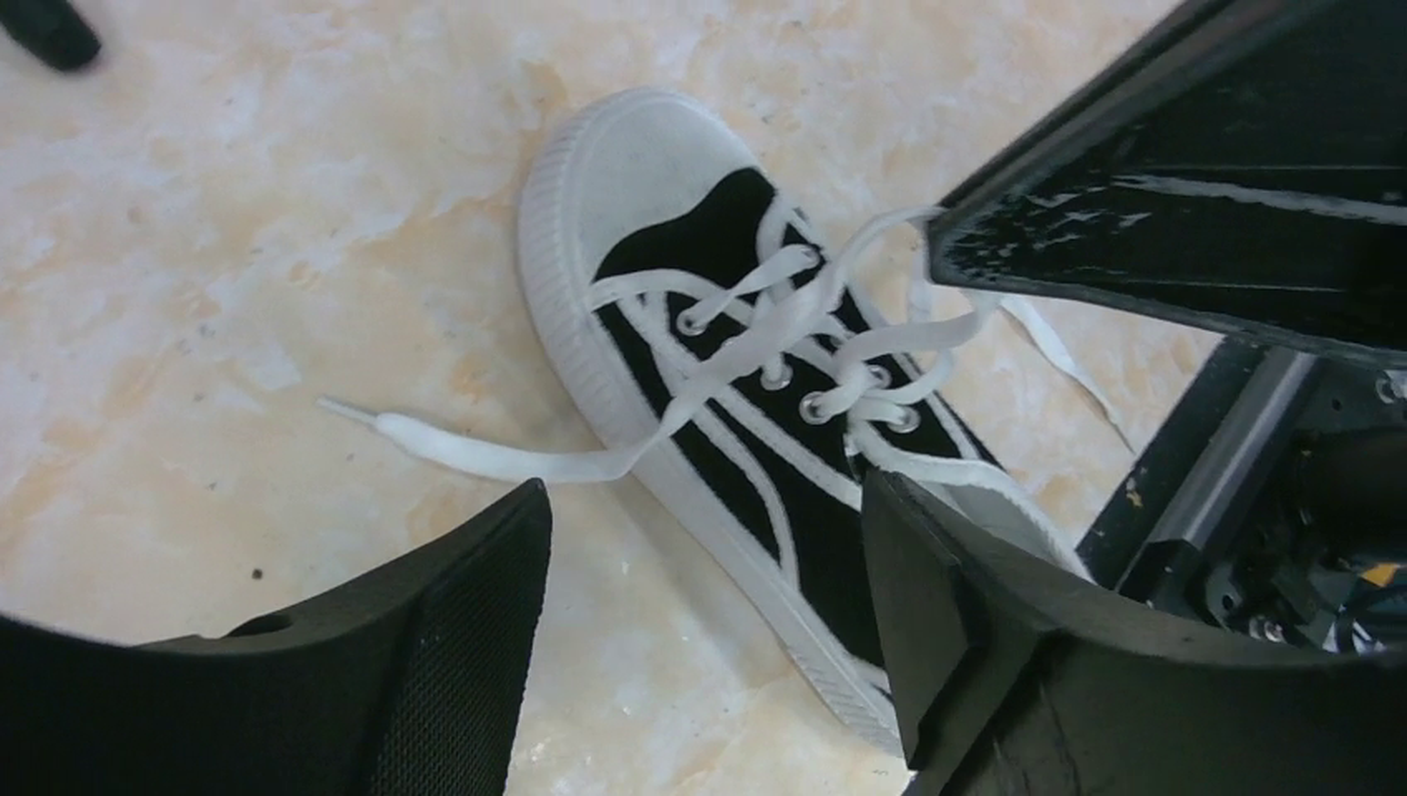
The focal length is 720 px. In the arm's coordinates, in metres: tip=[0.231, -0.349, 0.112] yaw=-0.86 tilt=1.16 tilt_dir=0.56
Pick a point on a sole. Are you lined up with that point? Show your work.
Sole: pixel (593, 372)
Where the gripper would land if it went straight down: (616, 530)
Gap right in the image ~ -0.015 m
Gap up in the image ~ 0.045 m
Image right, in the arm's axes = (cos(yaw), sin(yaw)) = (cos(-0.86), sin(-0.86)) = (0.652, -0.758)
Image up, in the arm's axes = (-sin(yaw), cos(yaw)) = (0.758, 0.652)
Move = gap right * image right + gap up * image up = -0.015 * (0.652, -0.758) + 0.045 * (0.758, 0.652) = (0.024, 0.041) m
Target = tip + move = (0.231, -0.349) + (0.024, 0.041) = (0.255, -0.308) m
Length of the move = sqrt(0.024**2 + 0.041**2) = 0.048 m
Lined up (within 0.02 m)? 0.048 >= 0.02, so no
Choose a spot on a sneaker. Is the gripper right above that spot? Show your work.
Sneaker: pixel (764, 430)
Where the gripper would land if it went straight down: (616, 530)
Gap right in the image ~ 0.027 m
Gap up in the image ~ 0.024 m
Image right, in the arm's axes = (cos(yaw), sin(yaw)) = (cos(-0.86), sin(-0.86)) = (0.652, -0.758)
Image up, in the arm's axes = (-sin(yaw), cos(yaw)) = (0.758, 0.652)
Move = gap right * image right + gap up * image up = 0.027 * (0.652, -0.758) + 0.024 * (0.758, 0.652) = (0.036, -0.005) m
Target = tip + move = (0.231, -0.349) + (0.036, -0.005) = (0.267, -0.354) m
Length of the move = sqrt(0.036**2 + (-0.005)**2) = 0.036 m
Lined up (within 0.02 m)? 0.036 >= 0.02, so no
